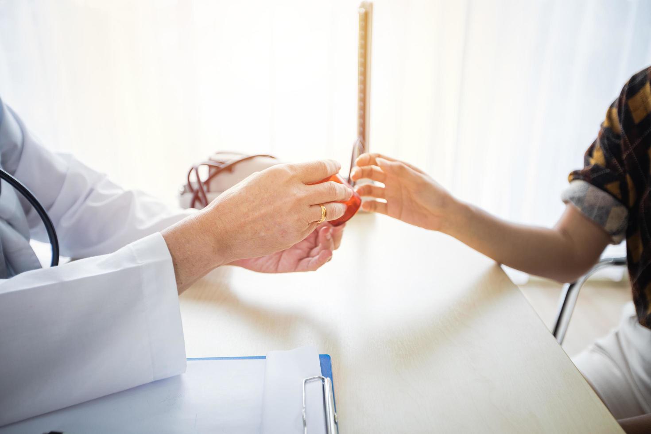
From the image, estimate how long the lab coat cuff at (160, 306) really is.
Answer:
15.5 cm
Let me know the depth of the lab coat cuff at (160, 306).
Answer:
51.2 cm
What's the distance between the blue clipboard at (321, 362) and the lab coat cuff at (160, 306)?
Answer:
18.6 cm
